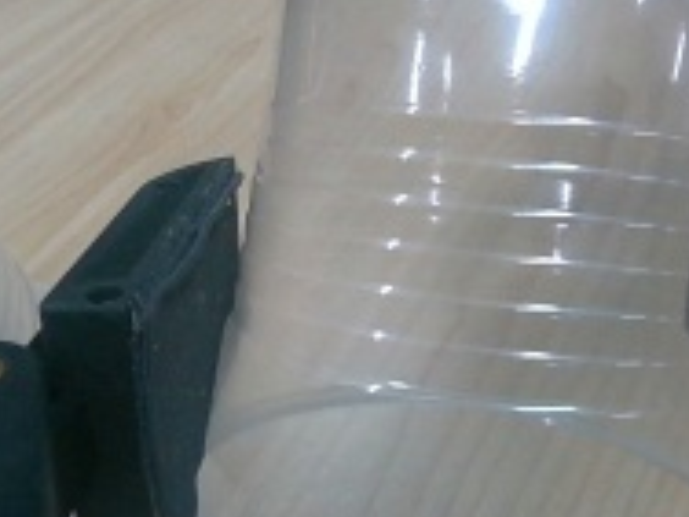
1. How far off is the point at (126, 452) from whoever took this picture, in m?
It's about 0.077 m away.
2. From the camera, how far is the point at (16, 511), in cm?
Maybe 5.7 cm.
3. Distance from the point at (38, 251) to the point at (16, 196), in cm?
Best guess: 3.5 cm.
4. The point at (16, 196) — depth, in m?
Around 0.312 m.
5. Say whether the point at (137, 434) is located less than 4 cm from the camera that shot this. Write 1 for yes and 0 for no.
0
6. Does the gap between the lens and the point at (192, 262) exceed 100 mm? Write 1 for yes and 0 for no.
0
